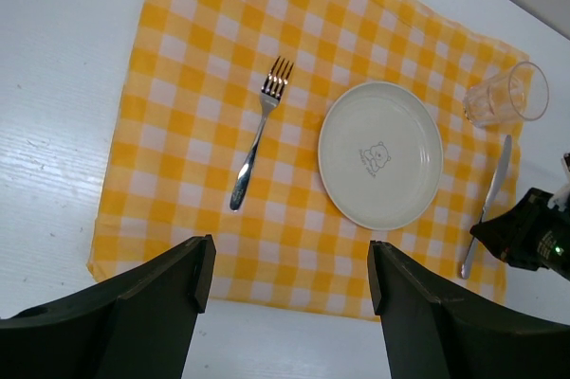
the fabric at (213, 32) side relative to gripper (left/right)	left
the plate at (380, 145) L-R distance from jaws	11.0cm to the right
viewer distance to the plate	51.5cm
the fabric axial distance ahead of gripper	34.0cm
